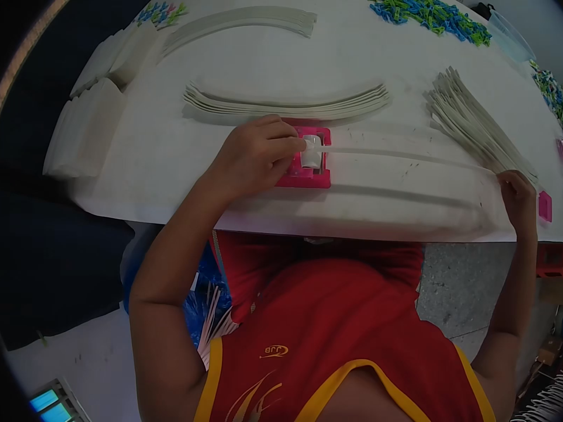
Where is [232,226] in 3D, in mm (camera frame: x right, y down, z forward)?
(-87, 27, 378)

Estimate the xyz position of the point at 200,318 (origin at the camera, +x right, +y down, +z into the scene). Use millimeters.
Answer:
(-386, 490, 856)

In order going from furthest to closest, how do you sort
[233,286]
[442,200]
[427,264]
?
[427,264]
[233,286]
[442,200]

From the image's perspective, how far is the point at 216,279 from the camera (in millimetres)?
652

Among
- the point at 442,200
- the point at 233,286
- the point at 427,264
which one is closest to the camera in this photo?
the point at 442,200

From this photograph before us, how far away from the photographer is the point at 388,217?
1.123 ft

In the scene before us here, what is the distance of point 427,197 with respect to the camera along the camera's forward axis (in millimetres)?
339

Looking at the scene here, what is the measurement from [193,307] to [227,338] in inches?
28.83

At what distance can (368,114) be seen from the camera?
0.354 meters

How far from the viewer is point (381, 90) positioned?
0.344 m

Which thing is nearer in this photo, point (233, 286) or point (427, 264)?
point (233, 286)

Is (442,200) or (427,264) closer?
(442,200)

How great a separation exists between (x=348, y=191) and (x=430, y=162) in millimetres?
189

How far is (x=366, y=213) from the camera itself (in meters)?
0.346

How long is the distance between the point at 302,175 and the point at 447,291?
1.252 meters

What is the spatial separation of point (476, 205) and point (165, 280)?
597mm

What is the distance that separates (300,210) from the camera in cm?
35.4

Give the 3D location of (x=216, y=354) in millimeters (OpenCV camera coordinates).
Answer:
(-82, 171, 208)

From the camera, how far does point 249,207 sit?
358 millimetres

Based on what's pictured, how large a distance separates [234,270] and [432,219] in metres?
0.432

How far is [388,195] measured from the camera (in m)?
0.343

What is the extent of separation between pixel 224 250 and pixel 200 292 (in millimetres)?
533
